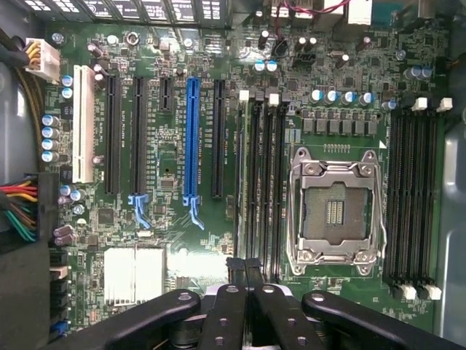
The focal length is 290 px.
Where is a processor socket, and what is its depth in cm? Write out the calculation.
Location: (333, 214)
Edges: (336, 264), (337, 161)
Size in pixels = √((337 − 336)² + (264 − 161)²) = 103 px
Actual size ≈ 8.3 cm
Depth = focal length × actual size ÷ size in pixels = 290 × 8.3 ÷ 103 = 23.4 cm
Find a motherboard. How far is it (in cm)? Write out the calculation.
Location: (206, 146)
Edges: (53, 170), (440, 170)
Size in pixels = 440 − 53 = 387 px
Actual size ≈ 31.5 cm
Depth = focal length × actual size ÷ size in pixels = 290 × 31.5 ÷ 387 = 23.6 cm
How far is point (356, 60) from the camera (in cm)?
23.1
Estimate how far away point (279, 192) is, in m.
0.23
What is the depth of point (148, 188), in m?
0.23
